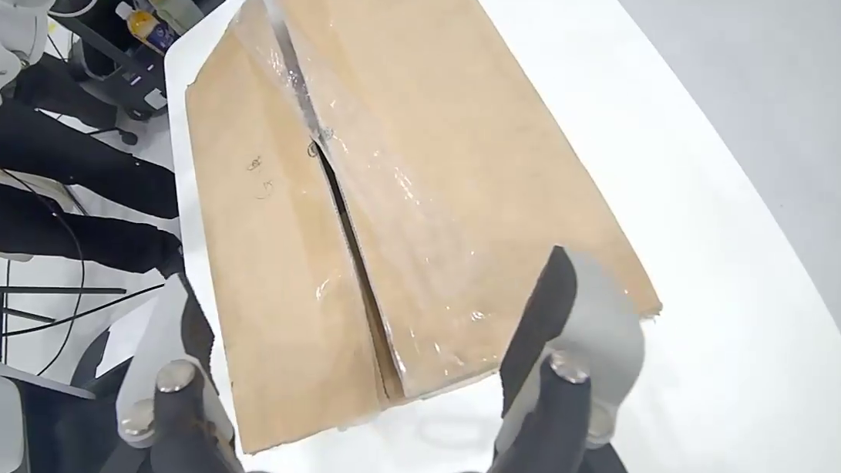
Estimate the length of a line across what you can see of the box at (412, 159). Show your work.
True size ~ 23.6 cm
Edges: (205, 235), (548, 111)
Apparent size = sqrt((548 - 205)**2 + (235 - 111)**2) = 365 px
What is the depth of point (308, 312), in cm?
20.9
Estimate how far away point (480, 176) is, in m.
0.189
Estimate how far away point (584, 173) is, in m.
0.175
